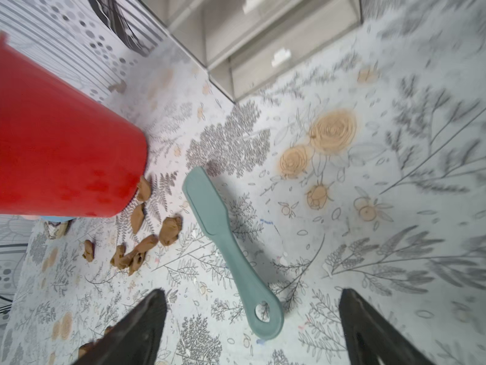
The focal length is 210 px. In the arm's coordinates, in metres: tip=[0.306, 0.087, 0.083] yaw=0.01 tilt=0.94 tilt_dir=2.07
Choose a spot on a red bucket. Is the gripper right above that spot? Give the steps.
Red bucket: pixel (55, 155)
Going straight down, the gripper lands at: (311, 284)
Offset right in the image ≈ -0.247 m
Offset up in the image ≈ 0.119 m
Image right, in the arm's axes = (cos(yaw), sin(yaw)) = (cos(0.01), sin(0.01)) = (1.000, 0.010)
Image up, in the arm's axes = (-sin(yaw), cos(yaw)) = (-0.010, 1.000)
Move = offset right · image right + offset up · image up = -0.247 · (1.000, 0.010) + 0.119 · (-0.010, 1.000) = (-0.248, 0.117) m
Goal = tip + move = (0.306, 0.087) + (-0.248, 0.117) = (0.058, 0.204) m
Length of the move = √((-0.248)² + 0.117²) = 0.274 m
Lined up (within 0.02 m)? 0.274 ≥ 0.02, so no
